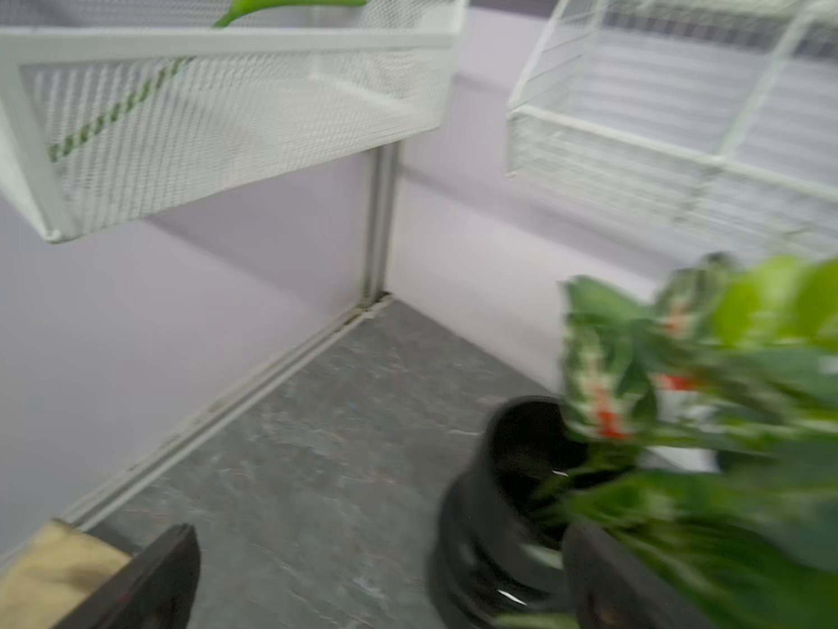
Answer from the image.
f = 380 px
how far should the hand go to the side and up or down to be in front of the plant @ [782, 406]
right: 13.7 cm, then up: 1.0 cm
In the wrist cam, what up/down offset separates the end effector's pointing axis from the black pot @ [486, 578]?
down: 15.4 cm
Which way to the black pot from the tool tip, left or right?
right
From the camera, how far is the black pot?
roughly 24.4 cm
